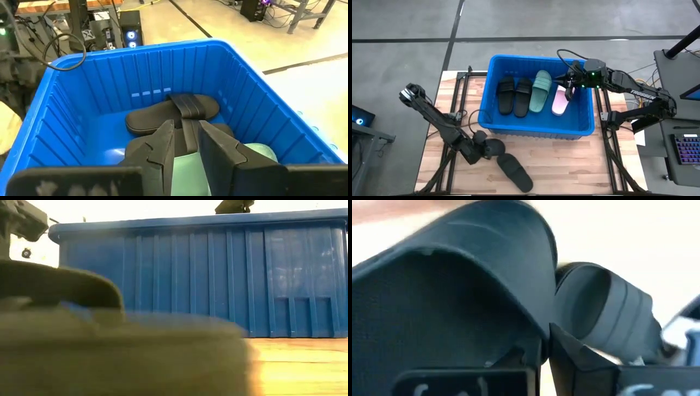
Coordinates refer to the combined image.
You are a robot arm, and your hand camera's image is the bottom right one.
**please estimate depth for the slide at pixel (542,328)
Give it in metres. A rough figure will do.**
Roughly 0.09 m.

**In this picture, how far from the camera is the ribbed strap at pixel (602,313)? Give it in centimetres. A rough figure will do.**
The depth is 19 cm.

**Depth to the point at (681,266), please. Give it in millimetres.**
336 mm from the camera.

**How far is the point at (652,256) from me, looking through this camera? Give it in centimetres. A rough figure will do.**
Roughly 29 cm.

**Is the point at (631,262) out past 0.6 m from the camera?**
no

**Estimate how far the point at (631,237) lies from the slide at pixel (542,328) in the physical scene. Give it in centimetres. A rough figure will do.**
That's roughly 24 cm.

